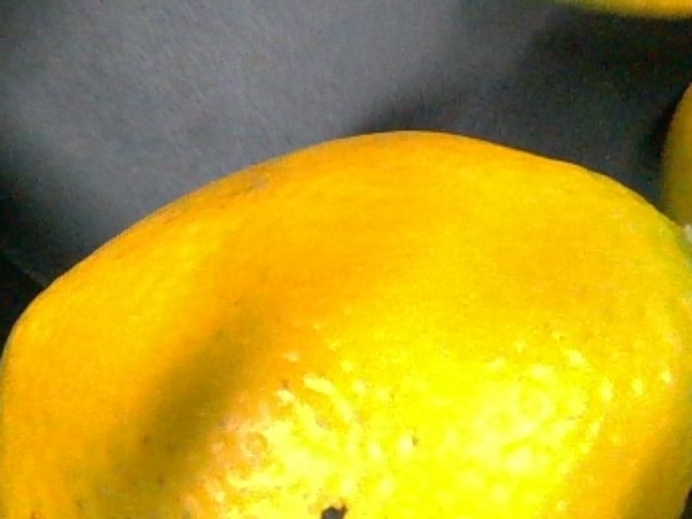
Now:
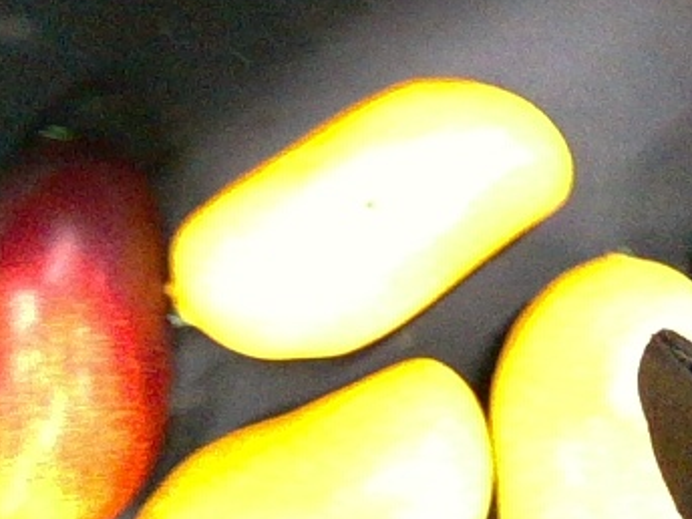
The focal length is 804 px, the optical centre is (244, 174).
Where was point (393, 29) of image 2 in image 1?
out of view
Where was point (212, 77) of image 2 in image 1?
out of view
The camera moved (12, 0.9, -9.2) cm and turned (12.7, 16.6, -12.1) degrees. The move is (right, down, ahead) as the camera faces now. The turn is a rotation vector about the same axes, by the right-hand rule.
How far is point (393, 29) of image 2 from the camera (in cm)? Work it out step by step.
Same point in image 1: out of view, so can't triangulate
Estimated depth ≈ 27.3 cm
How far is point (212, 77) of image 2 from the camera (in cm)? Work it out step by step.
Same point in image 1: out of view, so can't triangulate
Estimated depth ≈ 27.3 cm
